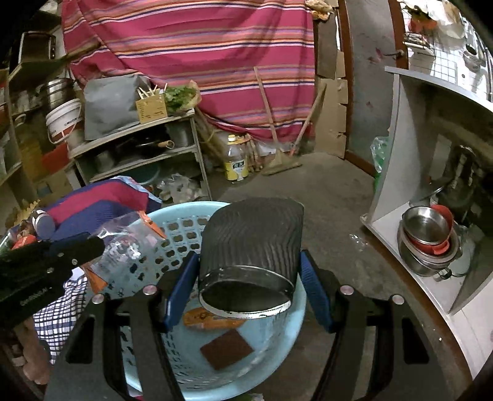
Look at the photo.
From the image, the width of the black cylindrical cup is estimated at 5.8 centimeters.
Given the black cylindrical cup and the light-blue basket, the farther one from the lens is the light-blue basket.
